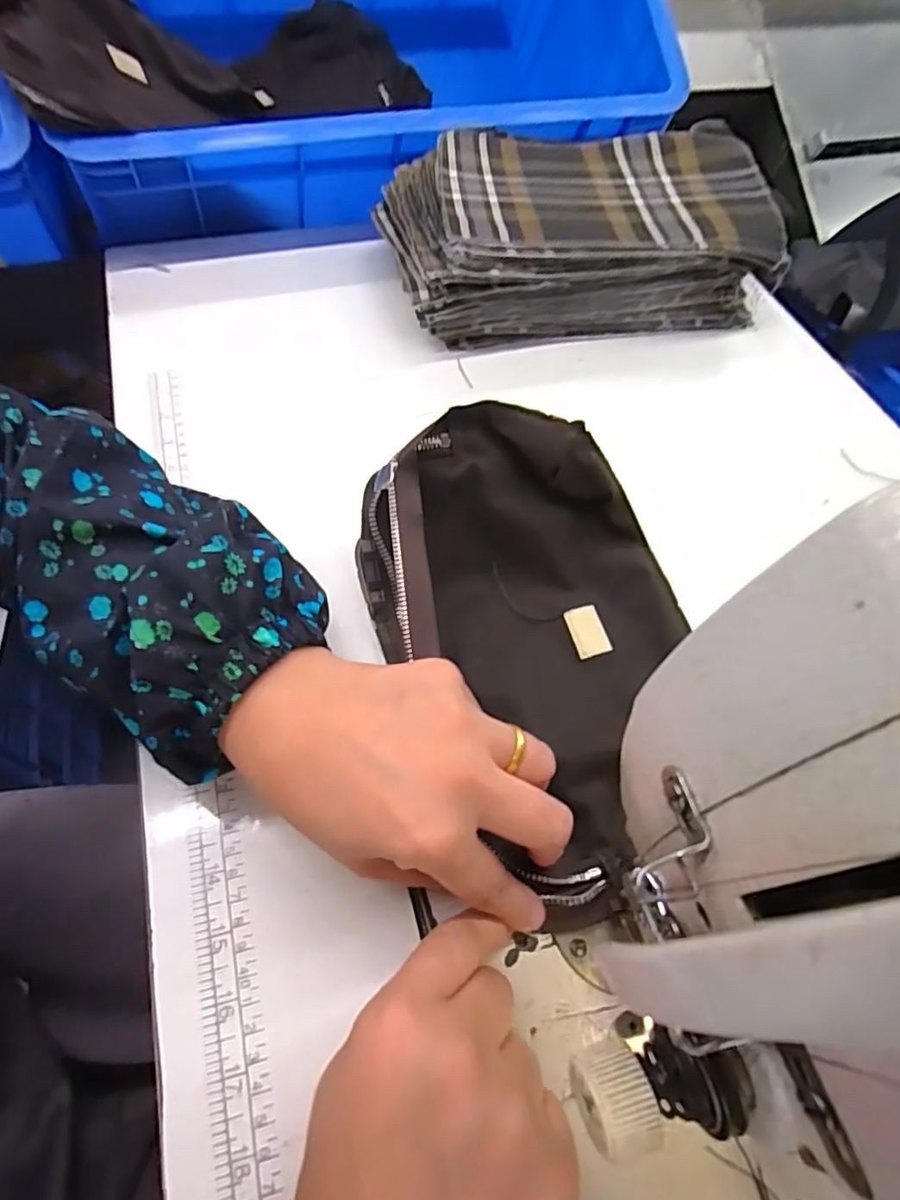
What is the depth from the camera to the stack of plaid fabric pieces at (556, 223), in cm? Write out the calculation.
Opposite edges: (383, 239), (782, 212)
True size across the line of sight ≈ 32.4 cm
Apparent size = √((782 − 383)² + (239 − 212)²) = 400 px
Focal length ≈ 580 px
Distance = focal length × true size / apparent size = 580 × 32.4 / 400 = 47.0 cm
